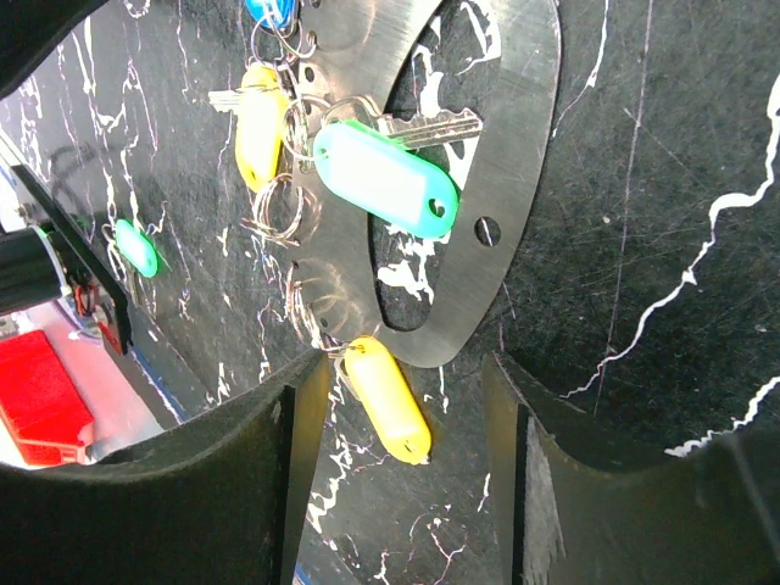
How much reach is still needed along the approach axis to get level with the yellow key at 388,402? About 9 mm.
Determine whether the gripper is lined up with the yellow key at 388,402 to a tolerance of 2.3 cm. No.
